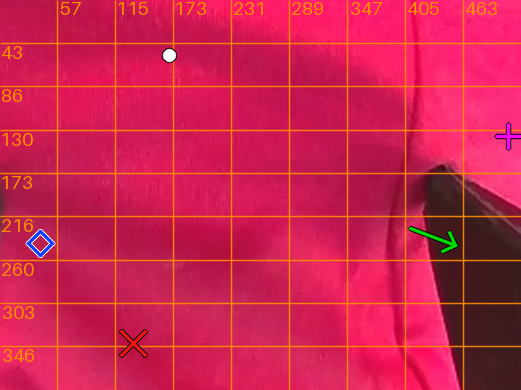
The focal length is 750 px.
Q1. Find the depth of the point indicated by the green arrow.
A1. 13.5 cm.

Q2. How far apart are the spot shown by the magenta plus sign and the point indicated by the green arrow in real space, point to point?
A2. 2.9 cm.

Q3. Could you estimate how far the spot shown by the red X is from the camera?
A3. 16.5 cm.

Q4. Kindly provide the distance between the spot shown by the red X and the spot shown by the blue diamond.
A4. 3.2 cm.

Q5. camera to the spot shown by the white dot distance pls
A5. 13.3 cm.

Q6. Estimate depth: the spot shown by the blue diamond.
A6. 15.0 cm.

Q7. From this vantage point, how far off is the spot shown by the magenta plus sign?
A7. 14.9 cm.

